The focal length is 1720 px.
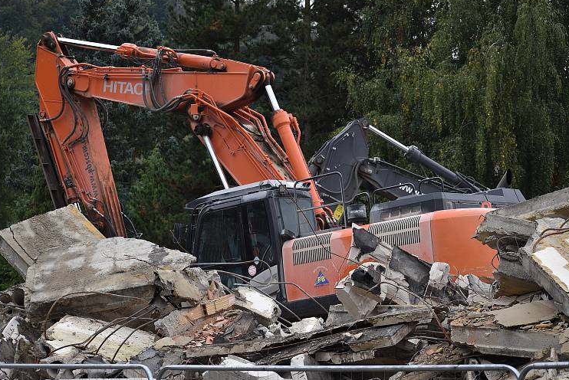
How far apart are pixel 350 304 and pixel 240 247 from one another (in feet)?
20.3

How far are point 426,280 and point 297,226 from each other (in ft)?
15.2

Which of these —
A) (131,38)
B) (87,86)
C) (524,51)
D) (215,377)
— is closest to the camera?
(215,377)

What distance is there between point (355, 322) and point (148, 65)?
47.6 ft

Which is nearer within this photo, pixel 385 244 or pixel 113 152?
pixel 385 244

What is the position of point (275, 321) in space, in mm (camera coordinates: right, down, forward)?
(-104, 1546, 20183)

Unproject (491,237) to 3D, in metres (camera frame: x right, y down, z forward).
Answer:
(2.01, 0.46, 16.67)

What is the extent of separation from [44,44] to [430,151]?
54.1 feet

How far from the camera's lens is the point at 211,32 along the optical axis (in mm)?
53950

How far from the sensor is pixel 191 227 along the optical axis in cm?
2504

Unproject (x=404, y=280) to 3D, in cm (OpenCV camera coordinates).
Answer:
(135, 102, 1929)

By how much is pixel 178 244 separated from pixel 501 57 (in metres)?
14.8

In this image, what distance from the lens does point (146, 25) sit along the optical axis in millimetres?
65140

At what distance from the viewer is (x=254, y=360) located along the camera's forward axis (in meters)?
16.9

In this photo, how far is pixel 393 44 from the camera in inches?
1997

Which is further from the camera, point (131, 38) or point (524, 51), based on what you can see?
point (131, 38)

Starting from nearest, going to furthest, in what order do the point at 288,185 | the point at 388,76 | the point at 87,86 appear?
the point at 288,185
the point at 87,86
the point at 388,76

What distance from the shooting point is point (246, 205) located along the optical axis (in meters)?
23.7

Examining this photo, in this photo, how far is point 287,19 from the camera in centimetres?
5833

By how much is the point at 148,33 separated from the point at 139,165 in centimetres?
571

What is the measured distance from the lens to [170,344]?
18667 mm

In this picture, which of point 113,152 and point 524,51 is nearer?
point 524,51

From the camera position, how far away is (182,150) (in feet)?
170
